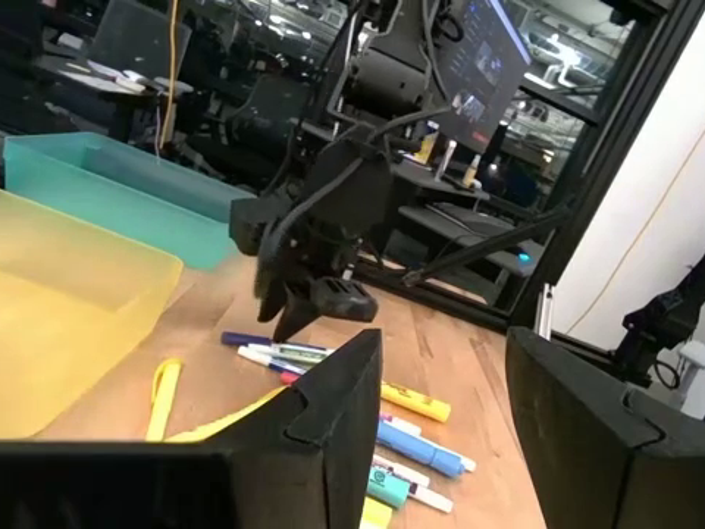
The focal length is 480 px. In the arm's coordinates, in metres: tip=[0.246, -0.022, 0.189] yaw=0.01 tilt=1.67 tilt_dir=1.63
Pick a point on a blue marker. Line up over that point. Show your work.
Blue marker: at (406, 443)
Where the gripper would land: below the image
Offset right in the image ≈ 0.071 m
Offset up in the image ≈ 0.254 m
Image right, in the arm's axes = (cos(yaw), sin(yaw)) = (cos(0.01), sin(0.01)) = (1.000, 0.010)
Image up, in the arm's axes = (-sin(yaw), cos(yaw)) = (-0.010, 1.000)
Move = offset right · image right + offset up · image up = 0.071 · (1.000, 0.010) + 0.254 · (-0.010, 1.000) = (0.068, 0.255) m
New position = tip + move = (0.246, -0.022) + (0.068, 0.255) = (0.314, 0.233) m
Distance to move = √(0.068² + 0.255²) = 0.264 m
Lined up already (within 0.02 m)? 0.264 ≥ 0.02, so no
